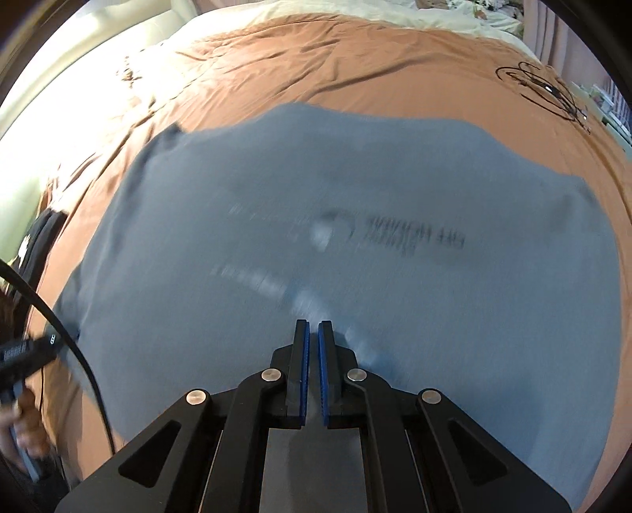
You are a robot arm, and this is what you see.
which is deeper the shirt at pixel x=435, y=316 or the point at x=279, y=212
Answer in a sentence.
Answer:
The point at x=279, y=212 is the farther one.
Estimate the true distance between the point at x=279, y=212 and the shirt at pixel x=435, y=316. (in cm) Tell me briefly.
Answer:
approx 12.0 cm
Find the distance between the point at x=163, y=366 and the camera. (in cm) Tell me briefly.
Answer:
Somewhere near 14.0 cm.
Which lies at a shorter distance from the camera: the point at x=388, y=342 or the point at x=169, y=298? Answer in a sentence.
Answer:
The point at x=388, y=342 sits closer.
